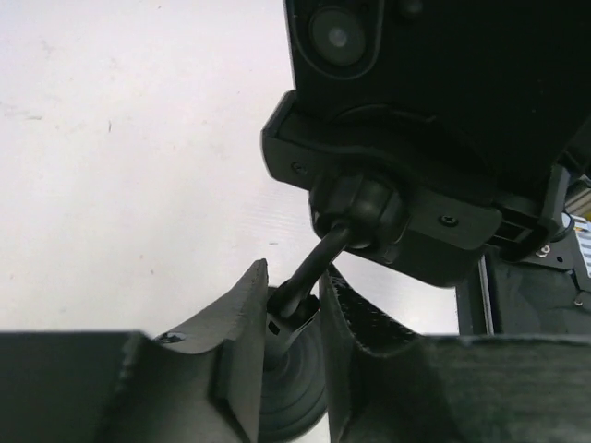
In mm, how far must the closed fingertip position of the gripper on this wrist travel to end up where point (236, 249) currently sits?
162

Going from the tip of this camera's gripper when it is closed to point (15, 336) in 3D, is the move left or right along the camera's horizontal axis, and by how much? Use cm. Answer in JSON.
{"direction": "left", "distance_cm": 2.6}

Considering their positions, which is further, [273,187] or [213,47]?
[213,47]

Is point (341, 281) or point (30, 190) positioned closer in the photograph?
point (341, 281)

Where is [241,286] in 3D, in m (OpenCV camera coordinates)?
(-0.017, 0.018, 0.112)

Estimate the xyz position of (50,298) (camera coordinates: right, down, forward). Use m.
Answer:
(-0.182, 0.052, 0.264)

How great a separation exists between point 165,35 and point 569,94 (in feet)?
1.468

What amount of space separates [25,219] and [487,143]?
0.333 meters

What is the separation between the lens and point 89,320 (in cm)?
26.1

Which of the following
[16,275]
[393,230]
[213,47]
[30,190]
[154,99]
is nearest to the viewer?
[393,230]

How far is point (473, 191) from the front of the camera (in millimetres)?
97

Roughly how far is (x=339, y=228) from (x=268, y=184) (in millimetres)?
242

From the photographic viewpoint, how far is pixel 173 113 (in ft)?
1.193

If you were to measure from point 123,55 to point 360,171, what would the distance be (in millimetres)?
399

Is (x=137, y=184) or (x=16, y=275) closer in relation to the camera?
(x=16, y=275)

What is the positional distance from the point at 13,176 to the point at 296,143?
318 mm

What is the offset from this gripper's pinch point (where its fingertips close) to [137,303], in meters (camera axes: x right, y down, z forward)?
(-0.119, 0.040, 0.122)

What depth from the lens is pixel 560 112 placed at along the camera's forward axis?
0.082m

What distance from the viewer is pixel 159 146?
1.122 ft

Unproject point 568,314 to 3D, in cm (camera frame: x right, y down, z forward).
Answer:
(24.0, 7.7, 31.8)

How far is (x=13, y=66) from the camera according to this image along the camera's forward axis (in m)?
0.363

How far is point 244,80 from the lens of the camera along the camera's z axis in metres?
0.400

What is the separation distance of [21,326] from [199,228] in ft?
0.465

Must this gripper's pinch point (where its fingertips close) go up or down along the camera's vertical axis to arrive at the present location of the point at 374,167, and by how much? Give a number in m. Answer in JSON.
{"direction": "up", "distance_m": 0.034}

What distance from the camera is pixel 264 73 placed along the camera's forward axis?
1.348 ft

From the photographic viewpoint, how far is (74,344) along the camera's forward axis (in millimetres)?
34

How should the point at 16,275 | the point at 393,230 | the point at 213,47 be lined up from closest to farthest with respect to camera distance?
the point at 393,230 → the point at 16,275 → the point at 213,47
